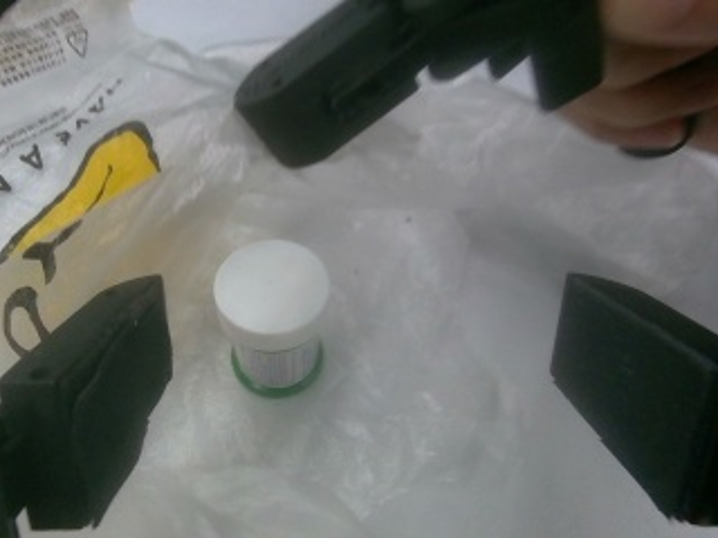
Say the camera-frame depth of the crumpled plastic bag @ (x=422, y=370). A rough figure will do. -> The crumpled plastic bag @ (x=422, y=370) sits about 8 inches away.
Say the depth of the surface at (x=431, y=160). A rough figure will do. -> The surface at (x=431, y=160) sits about 12 inches away.
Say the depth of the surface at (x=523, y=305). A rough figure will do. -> The surface at (x=523, y=305) sits about 10 inches away.
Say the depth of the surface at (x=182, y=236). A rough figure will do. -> The surface at (x=182, y=236) sits about 9 inches away.
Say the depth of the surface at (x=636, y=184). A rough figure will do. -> The surface at (x=636, y=184) sits about 12 inches away.
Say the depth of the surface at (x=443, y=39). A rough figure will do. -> The surface at (x=443, y=39) sits about 4 inches away.
